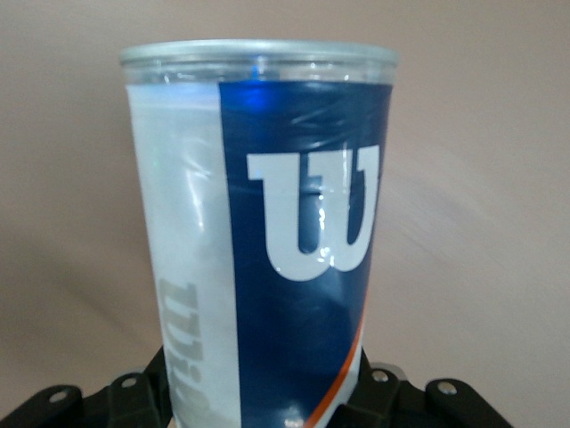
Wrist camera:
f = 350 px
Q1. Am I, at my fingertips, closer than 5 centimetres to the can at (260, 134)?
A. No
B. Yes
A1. A

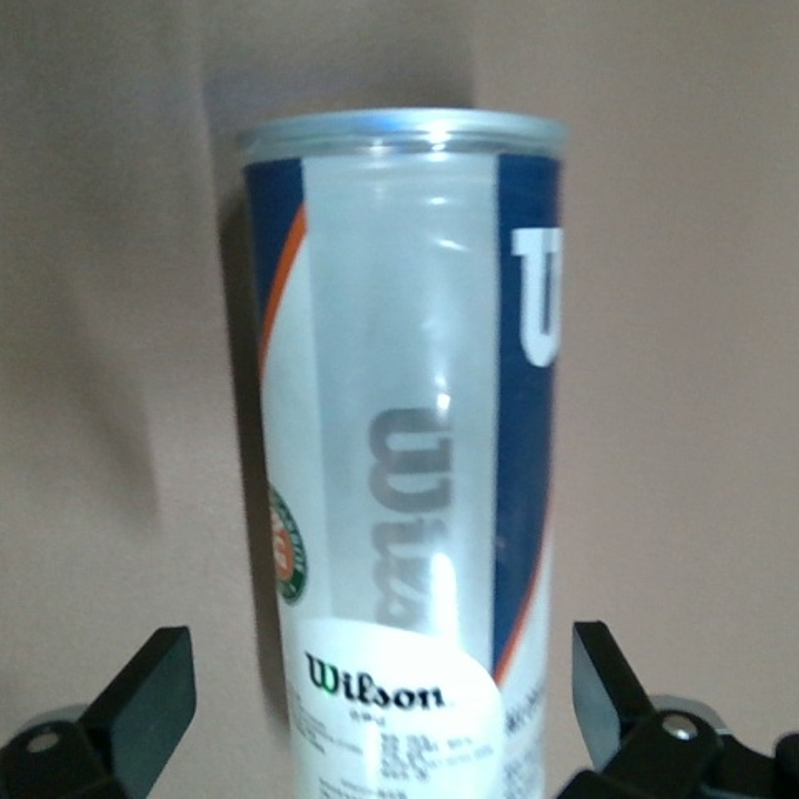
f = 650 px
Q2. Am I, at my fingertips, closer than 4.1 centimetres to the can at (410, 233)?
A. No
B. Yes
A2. A

